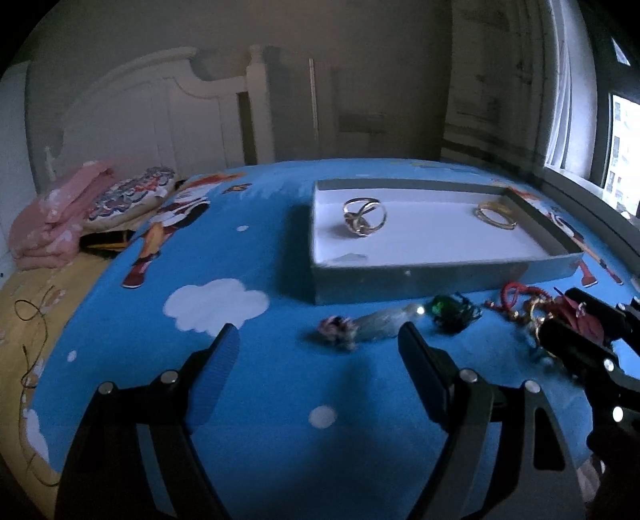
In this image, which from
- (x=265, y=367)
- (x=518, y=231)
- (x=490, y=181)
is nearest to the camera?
(x=265, y=367)

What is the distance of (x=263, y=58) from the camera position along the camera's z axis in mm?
666

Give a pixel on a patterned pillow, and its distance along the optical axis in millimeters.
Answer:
(132, 196), 553 millimeters

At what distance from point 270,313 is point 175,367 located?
77 mm

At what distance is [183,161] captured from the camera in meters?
0.881

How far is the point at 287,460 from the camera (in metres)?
0.088

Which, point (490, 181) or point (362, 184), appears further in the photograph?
point (490, 181)

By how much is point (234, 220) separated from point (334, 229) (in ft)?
0.421

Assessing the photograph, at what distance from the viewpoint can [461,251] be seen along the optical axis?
0.211 meters

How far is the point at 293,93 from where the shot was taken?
2.561ft

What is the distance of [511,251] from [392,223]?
14.0cm

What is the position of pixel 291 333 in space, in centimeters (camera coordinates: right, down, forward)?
(-1.8, 4.5, 15.2)

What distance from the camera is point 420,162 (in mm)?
494

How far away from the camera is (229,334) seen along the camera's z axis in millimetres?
104

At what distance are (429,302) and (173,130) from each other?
1108 mm

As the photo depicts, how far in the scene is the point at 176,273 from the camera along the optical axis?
0.209m

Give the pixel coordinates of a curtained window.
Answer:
(579, 119)

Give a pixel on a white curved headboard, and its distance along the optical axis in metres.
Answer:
[160, 100], 0.703 metres

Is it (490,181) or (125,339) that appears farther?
(490,181)

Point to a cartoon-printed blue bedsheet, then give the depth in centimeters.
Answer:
[279,380], 12.5 centimeters

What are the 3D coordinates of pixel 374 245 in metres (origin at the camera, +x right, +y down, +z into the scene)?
(0.051, -0.017, 0.223)
